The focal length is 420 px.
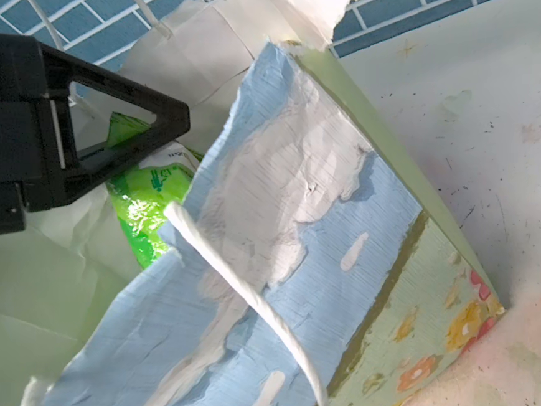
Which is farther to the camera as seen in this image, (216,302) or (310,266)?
(310,266)

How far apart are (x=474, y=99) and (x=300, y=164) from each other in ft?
1.147

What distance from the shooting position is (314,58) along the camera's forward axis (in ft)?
0.598

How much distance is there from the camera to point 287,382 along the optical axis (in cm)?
21.0

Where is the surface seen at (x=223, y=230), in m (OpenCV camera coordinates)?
(-0.016, 0.010, 0.164)

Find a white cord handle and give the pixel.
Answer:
(279, 335)

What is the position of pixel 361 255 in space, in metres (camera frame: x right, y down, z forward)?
(0.047, 0.025, 0.207)

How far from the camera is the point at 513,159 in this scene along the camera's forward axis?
0.373 metres

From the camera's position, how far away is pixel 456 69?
480 mm

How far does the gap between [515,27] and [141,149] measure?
17.71 inches

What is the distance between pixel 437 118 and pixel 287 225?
0.344 meters

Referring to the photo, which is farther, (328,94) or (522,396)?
(522,396)

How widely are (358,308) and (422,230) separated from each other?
5.5 centimetres

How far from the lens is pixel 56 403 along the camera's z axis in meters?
0.148

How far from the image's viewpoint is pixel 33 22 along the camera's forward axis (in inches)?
31.19

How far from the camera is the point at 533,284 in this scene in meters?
0.306

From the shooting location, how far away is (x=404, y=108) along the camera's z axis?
501 mm

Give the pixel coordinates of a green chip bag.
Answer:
(149, 193)
